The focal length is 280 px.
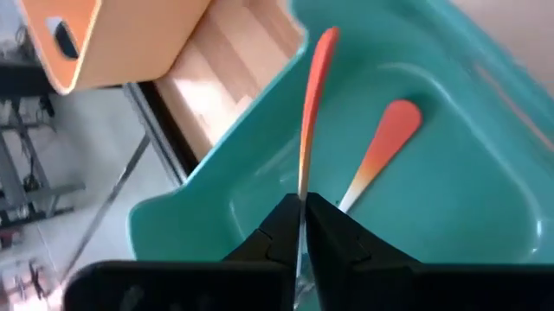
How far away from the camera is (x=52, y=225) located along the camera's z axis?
12.025ft

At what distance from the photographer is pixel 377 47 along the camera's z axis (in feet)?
0.408

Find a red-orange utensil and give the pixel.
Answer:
[312, 113]

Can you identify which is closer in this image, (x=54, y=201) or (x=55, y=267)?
(x=54, y=201)

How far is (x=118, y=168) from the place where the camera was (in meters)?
2.292

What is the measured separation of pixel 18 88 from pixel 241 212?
339.7cm

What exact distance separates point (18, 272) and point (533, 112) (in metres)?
4.962

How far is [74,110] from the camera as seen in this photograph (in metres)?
2.611

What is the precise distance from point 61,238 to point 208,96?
4.469 metres

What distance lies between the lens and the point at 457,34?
0.115 m

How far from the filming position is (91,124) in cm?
244.9

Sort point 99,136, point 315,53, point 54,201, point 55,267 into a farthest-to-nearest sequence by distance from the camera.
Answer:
point 55,267
point 54,201
point 99,136
point 315,53

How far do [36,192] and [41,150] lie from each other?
997mm

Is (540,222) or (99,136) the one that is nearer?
(540,222)

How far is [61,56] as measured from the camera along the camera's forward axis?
21.5 centimetres

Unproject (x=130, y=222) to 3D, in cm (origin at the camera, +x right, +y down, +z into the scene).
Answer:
(-8.9, 3.8, 16.6)

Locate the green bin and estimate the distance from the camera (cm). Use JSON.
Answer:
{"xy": [450, 164], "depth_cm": 12.5}

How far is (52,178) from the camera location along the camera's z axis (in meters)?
3.353

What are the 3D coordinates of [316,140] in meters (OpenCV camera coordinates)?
(0.022, -0.010, 0.161)
